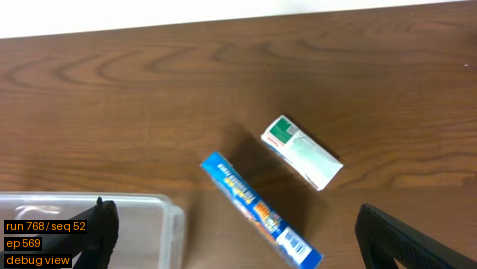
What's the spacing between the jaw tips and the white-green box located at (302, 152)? 28.5 cm.
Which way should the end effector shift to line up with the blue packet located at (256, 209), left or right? Right.
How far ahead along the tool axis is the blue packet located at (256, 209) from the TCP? 14.1 cm.
